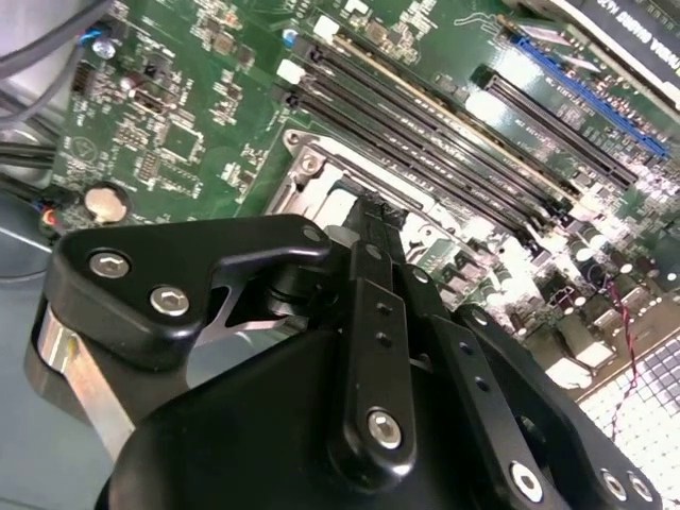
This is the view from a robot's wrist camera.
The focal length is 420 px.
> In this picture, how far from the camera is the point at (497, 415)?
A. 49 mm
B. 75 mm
B
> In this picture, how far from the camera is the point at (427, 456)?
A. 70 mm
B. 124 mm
A
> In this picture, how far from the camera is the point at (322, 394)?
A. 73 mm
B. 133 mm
A
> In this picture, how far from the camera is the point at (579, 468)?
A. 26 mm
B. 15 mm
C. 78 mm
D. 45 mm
C
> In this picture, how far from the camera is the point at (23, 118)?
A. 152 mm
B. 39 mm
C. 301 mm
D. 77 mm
A
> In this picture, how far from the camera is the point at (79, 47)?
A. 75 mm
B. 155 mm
B
